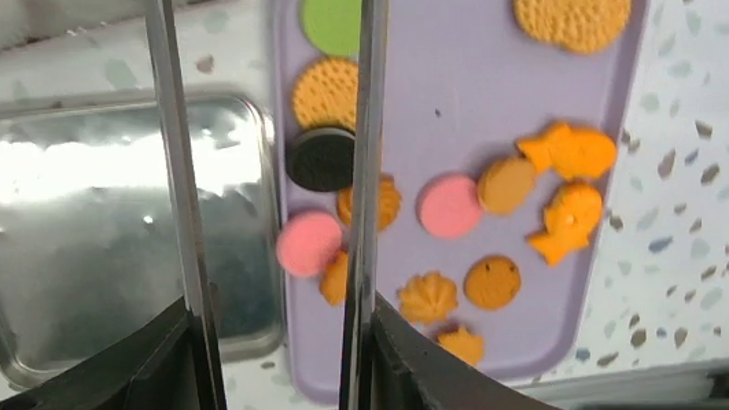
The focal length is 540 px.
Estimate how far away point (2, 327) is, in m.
0.34
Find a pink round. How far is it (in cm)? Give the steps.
Location: (450, 211)
Edge pixels: (419, 214), (477, 200)
Size in the image = sqrt((477 - 419)^2 + (214 - 200)^2) = 60 px
Physical size: about 3.9 cm
Distance from the camera = focal length * physical size / size in the image = 540 * 3.9 / 60 = 35.1 cm
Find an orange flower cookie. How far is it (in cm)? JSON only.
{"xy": [573, 2], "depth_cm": 29.2}
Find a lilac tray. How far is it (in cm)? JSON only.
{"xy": [472, 85], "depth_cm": 32.1}
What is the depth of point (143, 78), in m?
0.29
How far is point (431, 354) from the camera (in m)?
0.09
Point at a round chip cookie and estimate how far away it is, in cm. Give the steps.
Location: (493, 280)
Edge pixels: (472, 303), (513, 262)
Size in the image = sqrt((513 - 472)^2 + (303 - 262)^2) = 58 px
Physical size: about 4.1 cm
Distance from the camera = focal length * physical size / size in the image = 540 * 4.1 / 58 = 38.2 cm
